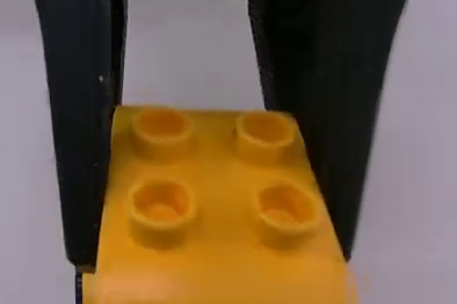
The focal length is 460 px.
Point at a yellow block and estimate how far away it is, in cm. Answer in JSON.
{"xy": [219, 298], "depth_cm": 5.2}
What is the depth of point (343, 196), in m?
0.067
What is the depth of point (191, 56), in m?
0.216
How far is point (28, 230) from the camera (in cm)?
15.2
